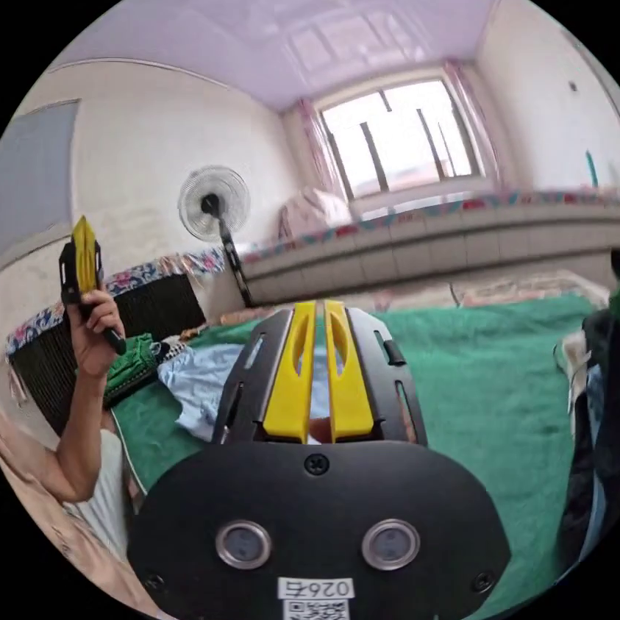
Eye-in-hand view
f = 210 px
Say which is nearer to the lens: the spot at pixel (291, 259) or the spot at pixel (419, 140). Answer: the spot at pixel (291, 259)
Can you measure the spot at pixel (302, 177) to the spot at pixel (291, 259)? Roughly is fine. Answer: roughly 3.2 meters
What is the distance between the spot at pixel (309, 162) and the spot at pixel (176, 418), measured point to point? Roughly is fine. Answer: roughly 5.1 meters
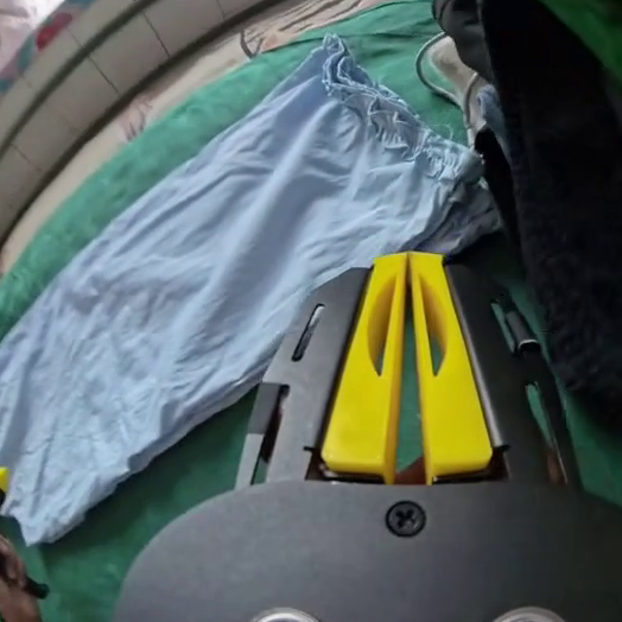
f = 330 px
Say which is nearer to the lens: the spot at pixel (342, 210) or the spot at pixel (286, 146). Answer: the spot at pixel (342, 210)
Can you measure the spot at pixel (342, 210) to the spot at pixel (286, 146)? Roughly is fine. Answer: roughly 0.2 meters
What is the distance between the spot at pixel (190, 275) and the spot at pixel (167, 125), measured point to point? Roughly is fine. Answer: roughly 0.5 meters
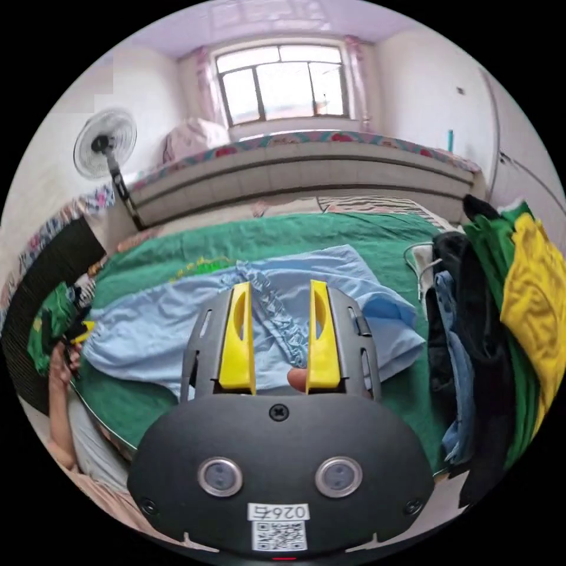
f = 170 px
Say which is nearer to the lens: the spot at pixel (145, 258) or the spot at pixel (310, 154). Answer: the spot at pixel (145, 258)
Can you measure the spot at pixel (310, 154) to the spot at pixel (313, 183)? Roughly is fine. Answer: roughly 0.3 meters
What is the distance between the spot at pixel (160, 221) and the spot at pixel (278, 187), measured point to point? Roughly is fine. Answer: roughly 1.6 meters
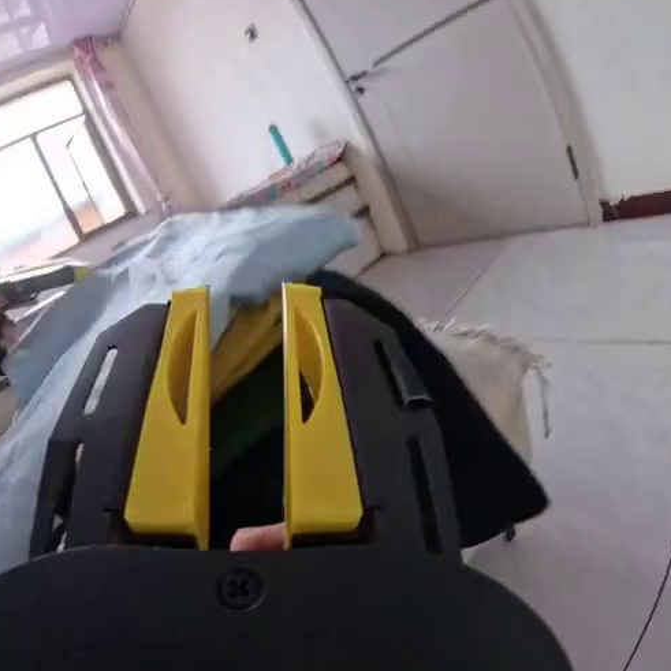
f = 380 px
Say which is nearer to the lens: the spot at pixel (454, 193) or the spot at pixel (185, 116). Answer: the spot at pixel (454, 193)
Can you measure the spot at pixel (469, 164) to the spot at pixel (368, 56)? Roughly is fine. Answer: roughly 1.1 meters
What is the distance between the spot at pixel (454, 193) and the spot at pixel (388, 99), measured point to point? Roughly is fine. Answer: roughly 0.9 meters
